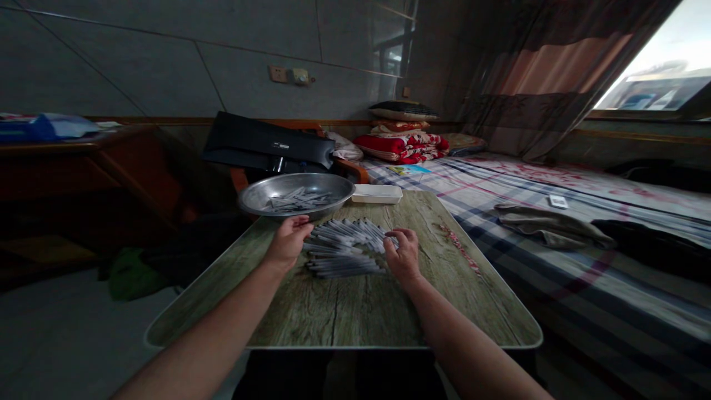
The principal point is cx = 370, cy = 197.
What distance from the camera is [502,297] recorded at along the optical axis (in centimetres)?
36.1

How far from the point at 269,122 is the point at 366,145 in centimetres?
67.6

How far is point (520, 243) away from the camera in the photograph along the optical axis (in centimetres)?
56.4

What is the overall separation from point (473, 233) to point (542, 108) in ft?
5.983

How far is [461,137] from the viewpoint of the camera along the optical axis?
1.807m

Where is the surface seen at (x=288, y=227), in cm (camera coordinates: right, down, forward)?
(-16.4, 8.0, 34.5)

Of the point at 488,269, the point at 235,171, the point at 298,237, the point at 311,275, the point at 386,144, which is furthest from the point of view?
the point at 386,144

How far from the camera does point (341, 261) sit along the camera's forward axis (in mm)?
405

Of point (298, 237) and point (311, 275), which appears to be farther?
point (311, 275)

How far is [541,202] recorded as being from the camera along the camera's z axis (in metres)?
0.826

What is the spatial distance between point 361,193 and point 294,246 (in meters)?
0.495

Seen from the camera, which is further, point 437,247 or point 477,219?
point 477,219

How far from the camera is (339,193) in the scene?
0.700m

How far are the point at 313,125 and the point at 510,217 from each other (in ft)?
4.602

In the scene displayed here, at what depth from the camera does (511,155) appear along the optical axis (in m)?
1.855

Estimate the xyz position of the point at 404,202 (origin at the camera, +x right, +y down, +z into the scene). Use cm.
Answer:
(14.1, 3.0, 71.7)

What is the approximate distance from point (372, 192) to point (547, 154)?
1907 mm

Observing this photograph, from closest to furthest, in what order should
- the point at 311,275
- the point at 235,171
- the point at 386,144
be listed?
the point at 311,275
the point at 235,171
the point at 386,144

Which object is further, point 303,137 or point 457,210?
point 303,137

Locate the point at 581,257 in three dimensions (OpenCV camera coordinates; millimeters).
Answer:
(629, 237, 513)

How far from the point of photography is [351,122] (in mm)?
1419

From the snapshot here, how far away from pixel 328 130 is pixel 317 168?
509 mm

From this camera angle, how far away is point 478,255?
463mm
